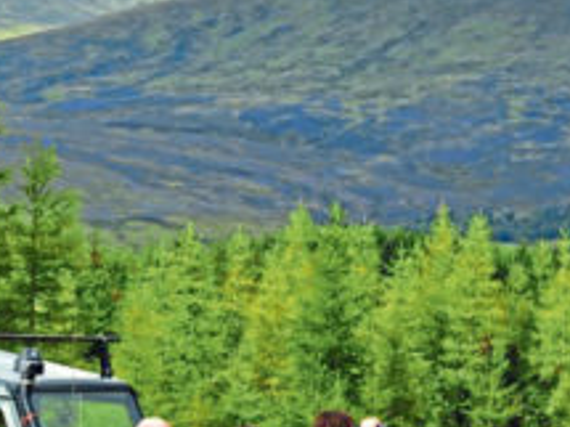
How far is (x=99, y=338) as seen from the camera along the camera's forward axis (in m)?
12.9

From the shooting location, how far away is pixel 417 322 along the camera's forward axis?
174 feet

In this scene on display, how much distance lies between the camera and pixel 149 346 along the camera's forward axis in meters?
60.3

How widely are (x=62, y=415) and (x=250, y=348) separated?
44353 mm

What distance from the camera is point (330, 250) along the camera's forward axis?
71.9 meters

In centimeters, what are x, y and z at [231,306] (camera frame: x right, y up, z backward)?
(-265, -463, -6836)

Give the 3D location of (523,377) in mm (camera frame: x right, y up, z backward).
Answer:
(10107, -6991, -58605)

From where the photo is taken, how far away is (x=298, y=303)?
177ft

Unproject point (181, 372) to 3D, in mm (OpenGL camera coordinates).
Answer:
(-4117, -6334, -54382)

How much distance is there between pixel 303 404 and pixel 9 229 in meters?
11.4

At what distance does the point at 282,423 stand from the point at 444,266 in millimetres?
19751

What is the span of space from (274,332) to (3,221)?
1722cm

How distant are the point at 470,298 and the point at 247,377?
8.95 m

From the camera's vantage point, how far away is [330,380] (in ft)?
162

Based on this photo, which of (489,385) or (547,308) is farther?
(547,308)

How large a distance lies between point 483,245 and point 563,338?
25.9 ft

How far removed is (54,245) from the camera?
148ft

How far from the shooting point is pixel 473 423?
4457 centimetres

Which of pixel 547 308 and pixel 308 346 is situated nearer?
pixel 308 346

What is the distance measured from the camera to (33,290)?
44.6m

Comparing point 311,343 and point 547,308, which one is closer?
point 311,343
